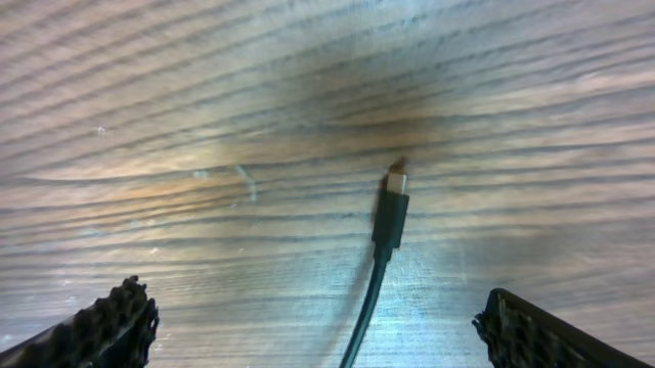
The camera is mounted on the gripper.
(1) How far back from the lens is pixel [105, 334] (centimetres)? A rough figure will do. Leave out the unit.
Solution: 7
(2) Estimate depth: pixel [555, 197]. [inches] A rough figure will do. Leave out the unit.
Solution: 5
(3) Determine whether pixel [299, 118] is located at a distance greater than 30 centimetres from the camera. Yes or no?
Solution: no
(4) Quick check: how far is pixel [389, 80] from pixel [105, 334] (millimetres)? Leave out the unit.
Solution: 108
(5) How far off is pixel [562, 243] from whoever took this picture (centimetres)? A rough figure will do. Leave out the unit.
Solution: 12
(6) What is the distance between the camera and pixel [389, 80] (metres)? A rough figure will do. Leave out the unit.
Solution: 0.12
